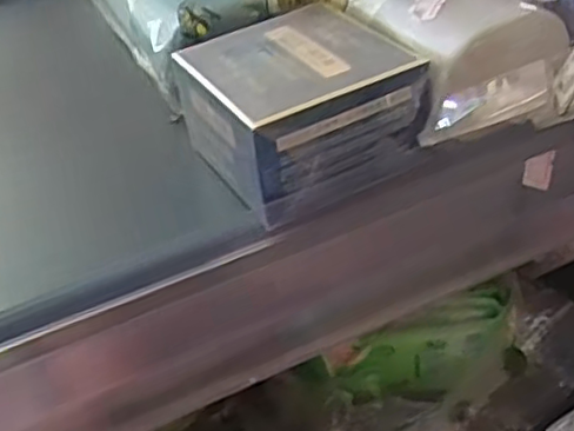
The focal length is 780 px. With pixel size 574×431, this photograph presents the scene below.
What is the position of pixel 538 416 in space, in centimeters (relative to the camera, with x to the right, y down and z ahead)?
(15.9, 12.7, 50.1)

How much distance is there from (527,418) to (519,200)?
0.244 m

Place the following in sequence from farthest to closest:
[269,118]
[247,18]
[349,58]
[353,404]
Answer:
[353,404], [247,18], [349,58], [269,118]

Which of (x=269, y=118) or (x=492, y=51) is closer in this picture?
(x=269, y=118)

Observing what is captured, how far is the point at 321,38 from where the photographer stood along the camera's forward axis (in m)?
0.292

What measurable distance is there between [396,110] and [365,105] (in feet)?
0.048

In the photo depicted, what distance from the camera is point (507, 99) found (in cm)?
25.9

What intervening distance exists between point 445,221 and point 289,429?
24.7cm

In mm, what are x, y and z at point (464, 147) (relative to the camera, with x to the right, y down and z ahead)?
(66, -25, 293)

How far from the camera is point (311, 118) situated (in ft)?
0.838

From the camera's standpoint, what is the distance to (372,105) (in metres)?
0.268

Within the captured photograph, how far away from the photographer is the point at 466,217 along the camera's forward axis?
0.302 m

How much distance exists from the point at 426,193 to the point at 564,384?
0.262 metres

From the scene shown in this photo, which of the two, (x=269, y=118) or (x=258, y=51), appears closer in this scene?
(x=269, y=118)

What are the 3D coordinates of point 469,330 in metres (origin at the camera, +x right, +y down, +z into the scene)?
(0.119, 0.074, 0.509)

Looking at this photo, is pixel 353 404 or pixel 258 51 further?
pixel 353 404

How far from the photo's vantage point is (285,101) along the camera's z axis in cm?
25.7

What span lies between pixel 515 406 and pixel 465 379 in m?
0.036

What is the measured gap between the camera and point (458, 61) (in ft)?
0.893

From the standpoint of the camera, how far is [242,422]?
51.5cm

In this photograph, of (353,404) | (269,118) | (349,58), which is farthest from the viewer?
(353,404)

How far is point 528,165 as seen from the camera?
30.3 cm
